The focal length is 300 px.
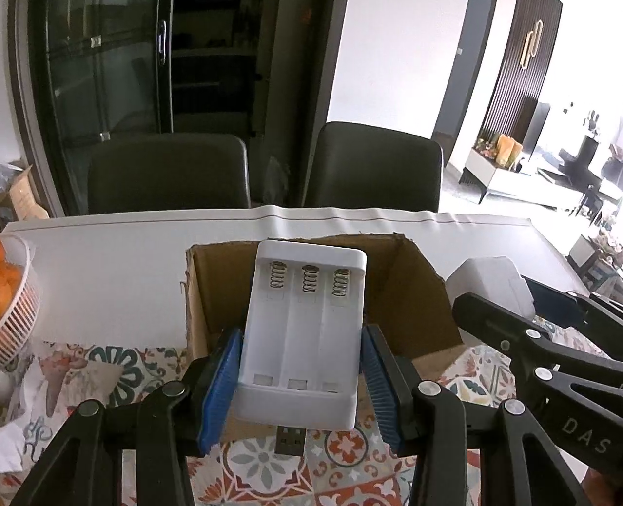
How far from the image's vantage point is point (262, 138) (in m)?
1.536

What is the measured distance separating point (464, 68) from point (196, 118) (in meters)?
3.019

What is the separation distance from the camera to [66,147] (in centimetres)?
112.6

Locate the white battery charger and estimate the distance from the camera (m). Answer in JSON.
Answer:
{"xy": [304, 340], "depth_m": 0.116}

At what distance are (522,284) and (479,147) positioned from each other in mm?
2795

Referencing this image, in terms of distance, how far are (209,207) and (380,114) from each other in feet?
3.576

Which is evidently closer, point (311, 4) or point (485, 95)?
point (311, 4)

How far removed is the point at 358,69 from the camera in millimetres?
1143

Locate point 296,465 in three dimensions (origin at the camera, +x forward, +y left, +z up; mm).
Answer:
(260, 14, -225)

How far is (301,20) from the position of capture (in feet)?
3.641

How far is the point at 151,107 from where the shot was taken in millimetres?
1148

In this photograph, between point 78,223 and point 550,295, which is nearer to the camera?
point 550,295

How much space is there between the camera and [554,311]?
0.130 meters

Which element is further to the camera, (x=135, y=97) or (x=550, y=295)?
(x=135, y=97)

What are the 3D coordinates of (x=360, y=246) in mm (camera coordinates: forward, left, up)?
(314, -51, 7)

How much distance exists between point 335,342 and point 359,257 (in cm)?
3.7

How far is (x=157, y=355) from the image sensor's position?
32.5 cm

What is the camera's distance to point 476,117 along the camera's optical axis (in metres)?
2.331
